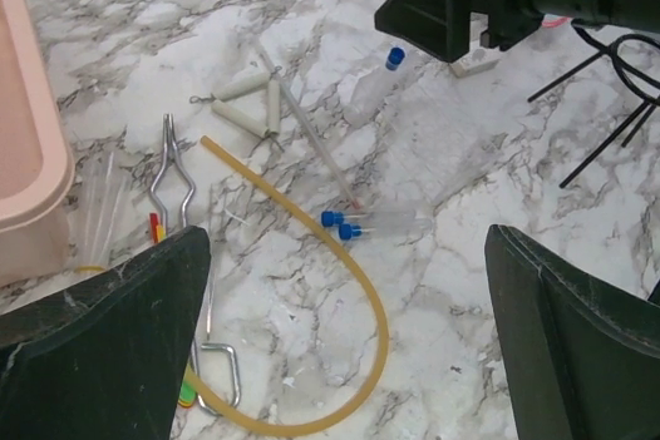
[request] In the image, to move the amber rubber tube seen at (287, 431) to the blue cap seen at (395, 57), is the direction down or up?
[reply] Up.
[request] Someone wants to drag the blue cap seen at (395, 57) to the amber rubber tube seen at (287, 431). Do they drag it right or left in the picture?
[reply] Left.
